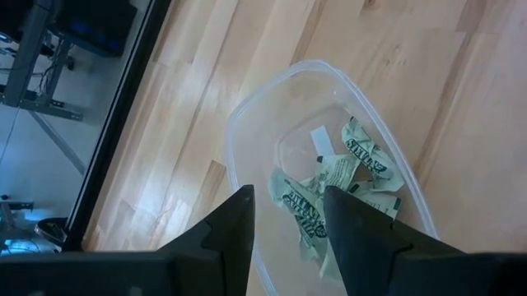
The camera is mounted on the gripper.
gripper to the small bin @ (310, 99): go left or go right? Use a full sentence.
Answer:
To line up with the small bin @ (310, 99), the gripper must shift right.
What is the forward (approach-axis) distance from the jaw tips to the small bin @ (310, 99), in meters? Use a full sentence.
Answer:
The axial distance from the jaws to the small bin @ (310, 99) is 0.111 m.
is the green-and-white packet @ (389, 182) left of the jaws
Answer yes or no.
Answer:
no
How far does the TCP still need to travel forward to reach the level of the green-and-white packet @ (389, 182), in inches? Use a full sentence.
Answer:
In the gripper's forward direction, the gap from the tips to the green-and-white packet @ (389, 182) measures 1.5 in.
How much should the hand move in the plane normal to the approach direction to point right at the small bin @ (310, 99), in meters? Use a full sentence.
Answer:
To line the gripper up with the small bin @ (310, 99) in its own frame, it should move 0.024 m to the right and 0.022 m up.
